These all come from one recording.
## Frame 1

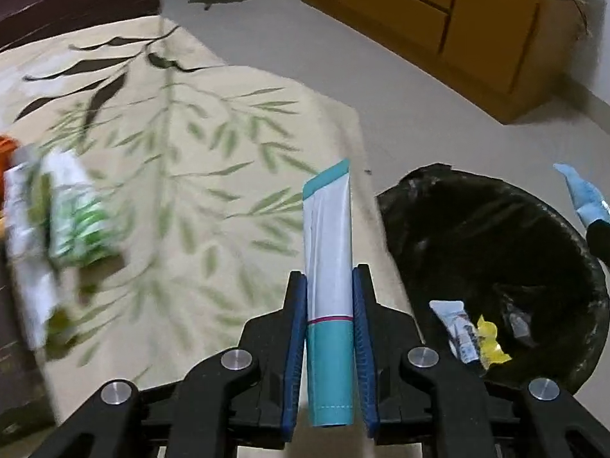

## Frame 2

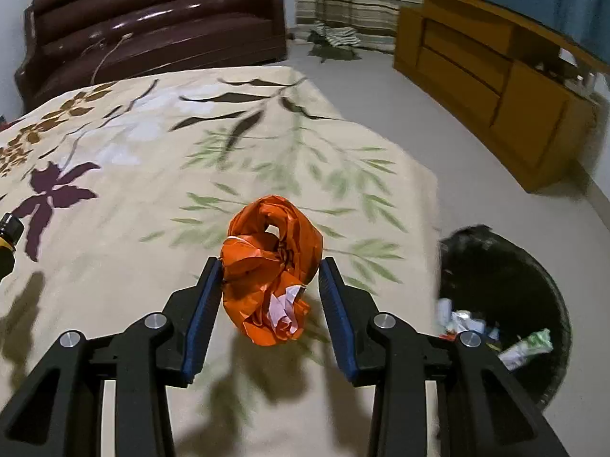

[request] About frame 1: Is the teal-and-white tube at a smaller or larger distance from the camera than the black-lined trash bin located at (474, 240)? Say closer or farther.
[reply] closer
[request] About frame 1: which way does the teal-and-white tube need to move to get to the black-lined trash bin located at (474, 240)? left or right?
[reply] right
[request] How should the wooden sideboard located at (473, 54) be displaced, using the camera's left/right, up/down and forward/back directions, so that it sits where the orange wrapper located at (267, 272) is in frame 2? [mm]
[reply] left: 997 / down: 711 / back: 975
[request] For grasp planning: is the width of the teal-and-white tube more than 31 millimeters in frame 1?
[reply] No
